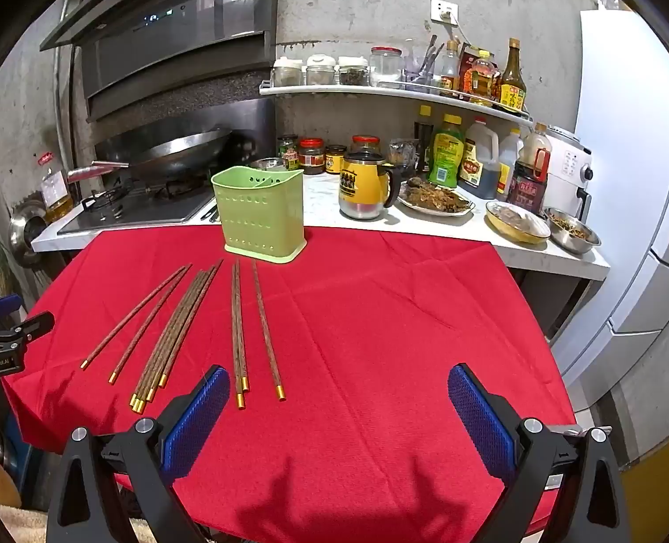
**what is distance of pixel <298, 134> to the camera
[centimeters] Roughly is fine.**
It's roughly 81 centimeters from the lens.

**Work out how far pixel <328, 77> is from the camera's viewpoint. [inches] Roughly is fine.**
25 inches or so.

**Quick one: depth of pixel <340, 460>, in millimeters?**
199 millimeters or so.

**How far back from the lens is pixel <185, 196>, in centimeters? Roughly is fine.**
I'd estimate 68 centimeters.

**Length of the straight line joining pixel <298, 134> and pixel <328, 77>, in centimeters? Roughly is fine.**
23 centimeters or so.

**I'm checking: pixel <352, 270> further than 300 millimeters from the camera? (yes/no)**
Yes

